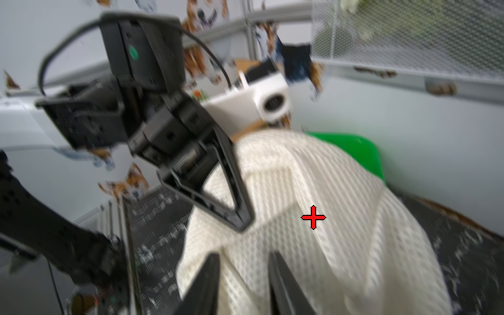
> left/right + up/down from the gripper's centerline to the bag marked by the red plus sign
About 4.0 cm right and 1.3 cm up.
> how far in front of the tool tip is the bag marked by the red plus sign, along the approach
Something like 1.6 cm.
